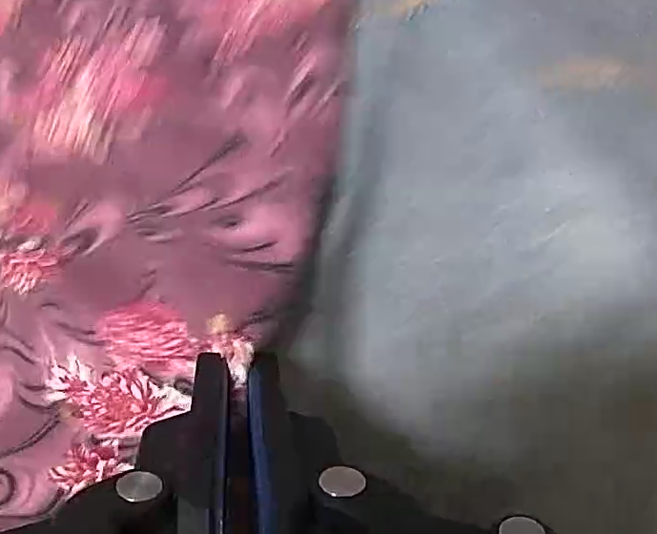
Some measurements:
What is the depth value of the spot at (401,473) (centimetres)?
13.7
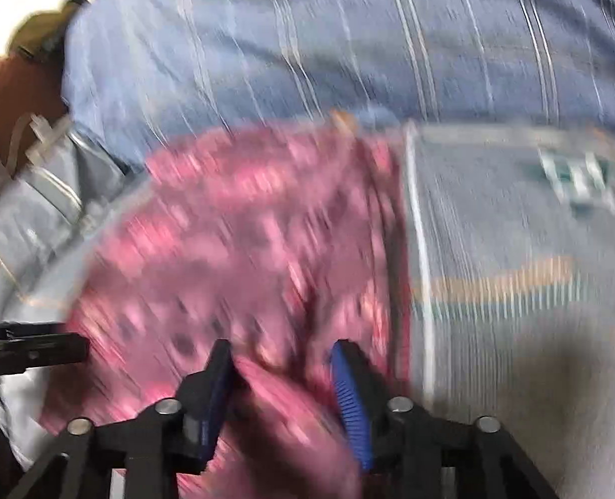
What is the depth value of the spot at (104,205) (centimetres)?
43.6
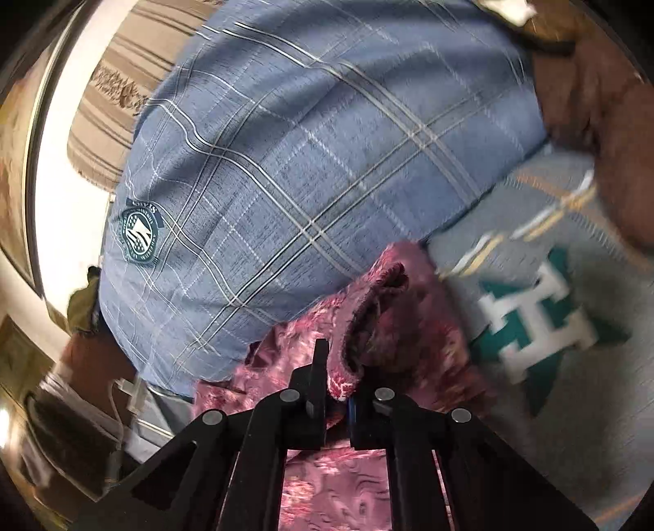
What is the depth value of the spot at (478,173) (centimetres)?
20.2
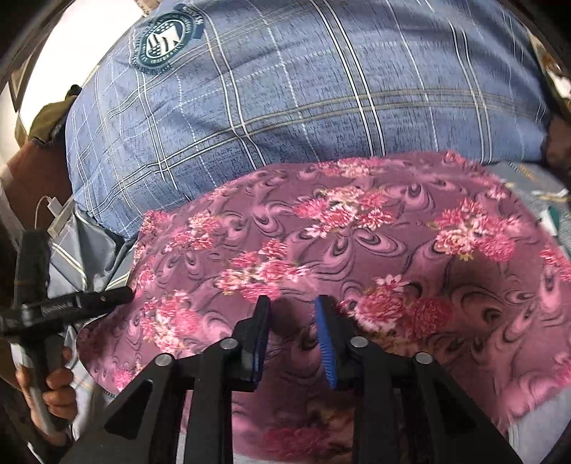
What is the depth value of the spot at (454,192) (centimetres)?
12.4
